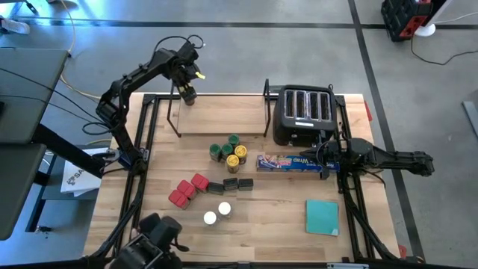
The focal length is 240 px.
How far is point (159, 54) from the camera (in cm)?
77.7
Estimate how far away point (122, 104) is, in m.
0.701
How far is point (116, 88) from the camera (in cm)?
69.6
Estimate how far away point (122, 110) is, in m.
0.708
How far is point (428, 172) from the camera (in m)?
0.883
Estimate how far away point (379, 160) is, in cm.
84.8
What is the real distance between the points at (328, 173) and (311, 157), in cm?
8.4
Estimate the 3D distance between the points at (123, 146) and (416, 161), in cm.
104.8
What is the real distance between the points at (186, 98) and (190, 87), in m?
0.051
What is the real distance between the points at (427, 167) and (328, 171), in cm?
37.5
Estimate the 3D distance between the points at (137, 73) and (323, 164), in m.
0.701
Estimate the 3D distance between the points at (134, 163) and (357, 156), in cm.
81.6
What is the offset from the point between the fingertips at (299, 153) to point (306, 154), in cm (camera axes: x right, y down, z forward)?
2.2, 0.2, -1.2
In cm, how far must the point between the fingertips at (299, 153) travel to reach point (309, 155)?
3.6
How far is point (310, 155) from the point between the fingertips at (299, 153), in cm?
3.8
